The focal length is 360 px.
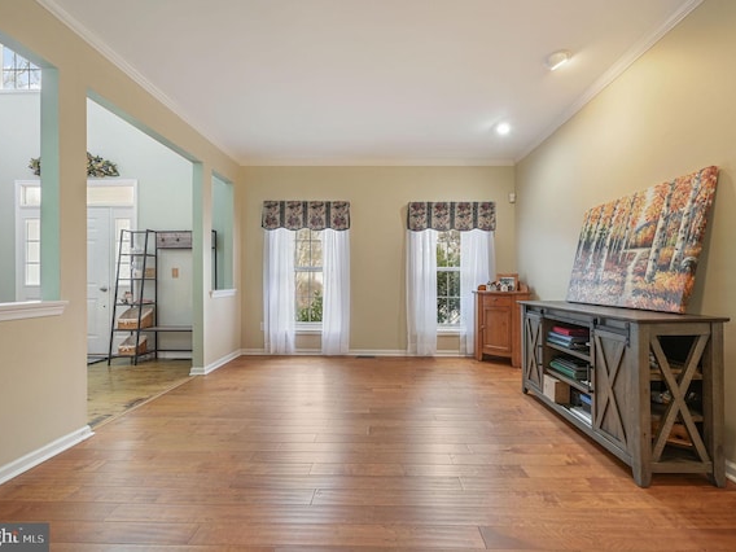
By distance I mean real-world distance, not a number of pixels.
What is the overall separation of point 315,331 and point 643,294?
3.86m

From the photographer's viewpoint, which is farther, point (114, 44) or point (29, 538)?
point (114, 44)

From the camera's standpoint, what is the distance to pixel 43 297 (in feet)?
7.53

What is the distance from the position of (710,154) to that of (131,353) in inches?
234

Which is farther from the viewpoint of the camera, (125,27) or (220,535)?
(125,27)

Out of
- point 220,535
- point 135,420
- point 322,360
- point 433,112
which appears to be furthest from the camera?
point 322,360

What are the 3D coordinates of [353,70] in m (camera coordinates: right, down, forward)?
(-0.12, -1.66, 2.92)

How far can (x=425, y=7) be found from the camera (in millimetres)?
2244

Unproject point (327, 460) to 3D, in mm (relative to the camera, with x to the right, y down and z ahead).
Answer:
(-243, 1100, 2151)

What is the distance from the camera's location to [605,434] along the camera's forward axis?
214 centimetres

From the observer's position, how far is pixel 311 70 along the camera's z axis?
294 centimetres

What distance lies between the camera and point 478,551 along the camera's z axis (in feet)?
4.70

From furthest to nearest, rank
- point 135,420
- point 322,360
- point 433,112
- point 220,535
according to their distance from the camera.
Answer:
point 322,360 → point 433,112 → point 135,420 → point 220,535

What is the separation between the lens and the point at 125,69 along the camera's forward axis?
9.40 feet

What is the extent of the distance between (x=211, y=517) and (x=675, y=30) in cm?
382

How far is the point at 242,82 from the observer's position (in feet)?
10.3

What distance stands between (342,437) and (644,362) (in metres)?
1.84

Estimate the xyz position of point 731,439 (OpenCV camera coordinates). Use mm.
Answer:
(1955, 882, 1905)

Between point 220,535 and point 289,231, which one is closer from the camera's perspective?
point 220,535

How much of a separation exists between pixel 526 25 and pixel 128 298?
5.44 metres

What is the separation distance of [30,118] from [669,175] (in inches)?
274

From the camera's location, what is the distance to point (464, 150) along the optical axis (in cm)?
474

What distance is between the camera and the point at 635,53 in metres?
2.59
